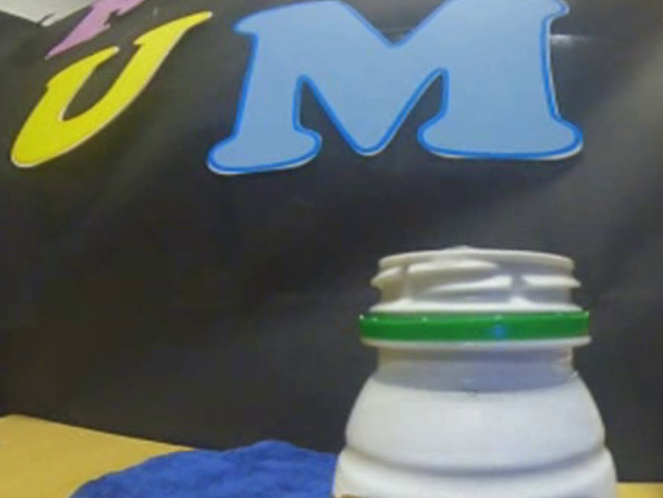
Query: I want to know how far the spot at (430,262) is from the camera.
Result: It's 0.083 metres away.
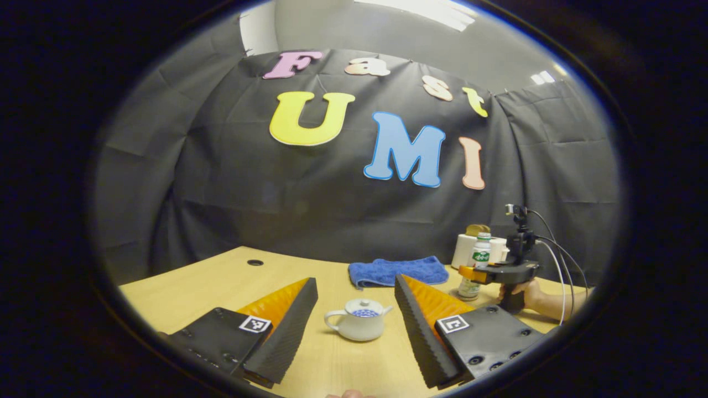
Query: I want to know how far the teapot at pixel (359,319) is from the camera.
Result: It's 0.223 metres away.
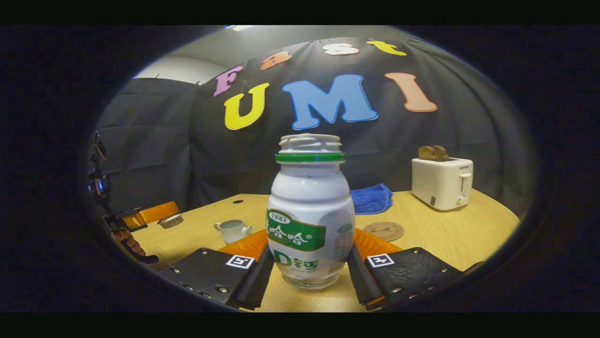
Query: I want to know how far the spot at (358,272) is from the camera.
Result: It's 0.068 metres away.
